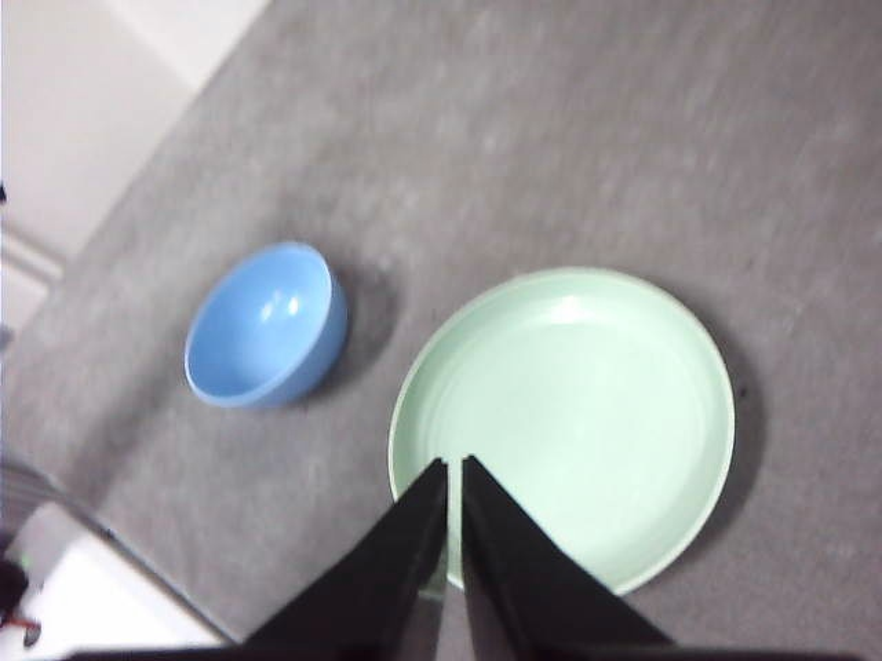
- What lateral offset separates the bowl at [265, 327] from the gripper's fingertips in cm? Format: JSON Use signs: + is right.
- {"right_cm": -15.7}
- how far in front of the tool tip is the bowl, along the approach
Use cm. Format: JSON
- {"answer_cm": 38.3}
